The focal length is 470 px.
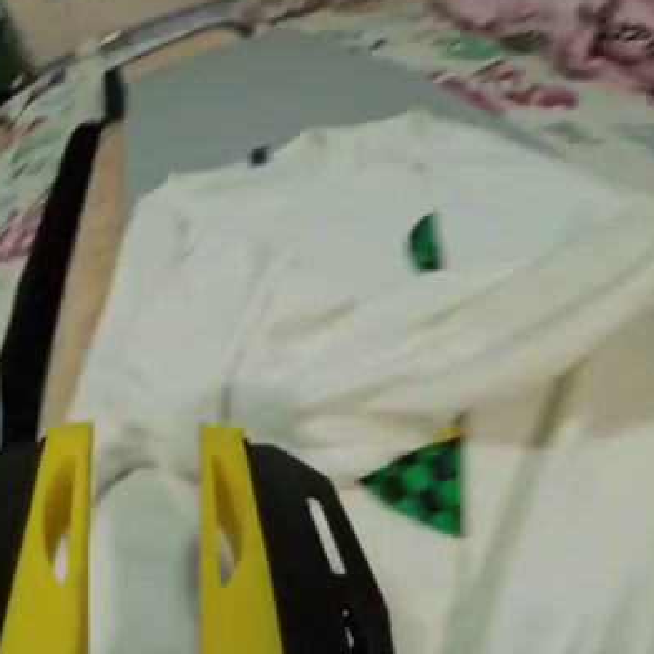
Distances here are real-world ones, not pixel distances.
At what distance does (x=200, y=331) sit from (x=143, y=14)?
220.4 cm

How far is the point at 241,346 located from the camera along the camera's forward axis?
1.237 ft

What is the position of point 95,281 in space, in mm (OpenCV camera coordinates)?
(-260, -61, 493)

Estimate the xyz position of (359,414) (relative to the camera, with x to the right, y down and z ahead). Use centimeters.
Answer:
(2.3, 5.7, 31.9)

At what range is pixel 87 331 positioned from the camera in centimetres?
43.1

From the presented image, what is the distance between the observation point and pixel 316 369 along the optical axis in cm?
35.2

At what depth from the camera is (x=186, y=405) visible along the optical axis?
336 millimetres

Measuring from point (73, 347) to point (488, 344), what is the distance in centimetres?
37.1

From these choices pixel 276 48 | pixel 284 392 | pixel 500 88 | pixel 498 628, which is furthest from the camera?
pixel 276 48

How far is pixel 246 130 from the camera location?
73.9 centimetres

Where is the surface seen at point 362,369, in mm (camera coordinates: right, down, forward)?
(26, 29, 342)

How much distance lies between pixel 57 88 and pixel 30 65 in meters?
0.574

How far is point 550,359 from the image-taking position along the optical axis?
1.064ft

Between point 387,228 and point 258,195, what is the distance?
168mm

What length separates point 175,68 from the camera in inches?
49.23

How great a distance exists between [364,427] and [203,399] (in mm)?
122

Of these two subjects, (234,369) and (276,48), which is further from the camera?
(276,48)

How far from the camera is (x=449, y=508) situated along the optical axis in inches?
10.51

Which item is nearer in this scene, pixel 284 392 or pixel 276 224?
pixel 284 392

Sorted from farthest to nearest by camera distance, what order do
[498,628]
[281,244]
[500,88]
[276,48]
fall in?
[276,48], [500,88], [281,244], [498,628]

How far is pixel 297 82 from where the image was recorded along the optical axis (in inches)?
35.18

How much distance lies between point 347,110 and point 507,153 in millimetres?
276
